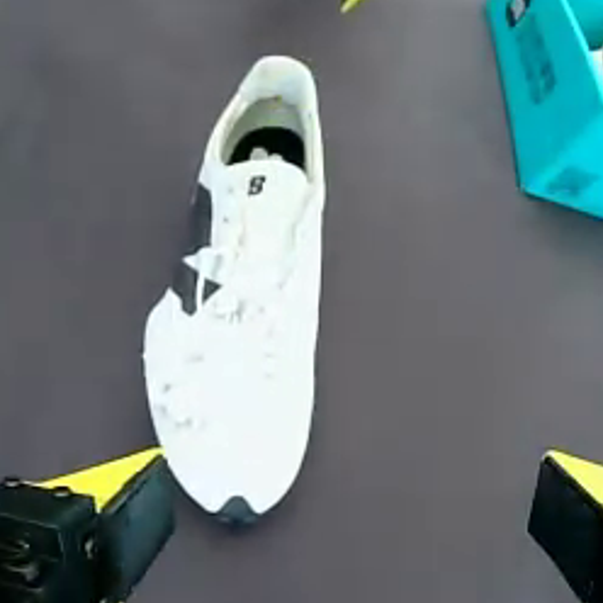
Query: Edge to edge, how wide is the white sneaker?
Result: 87 millimeters
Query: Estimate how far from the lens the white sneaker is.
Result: 278 millimeters or so.
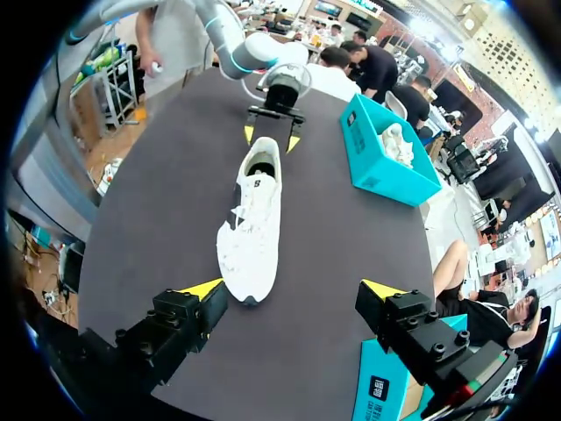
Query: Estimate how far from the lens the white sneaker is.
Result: 278 millimeters or so.
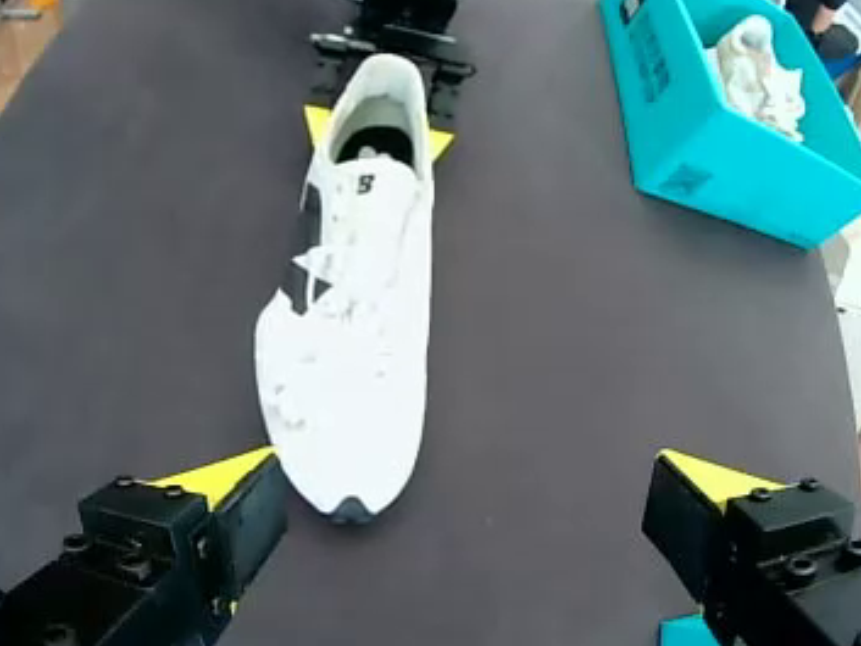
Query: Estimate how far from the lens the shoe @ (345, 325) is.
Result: 278 millimeters or so.
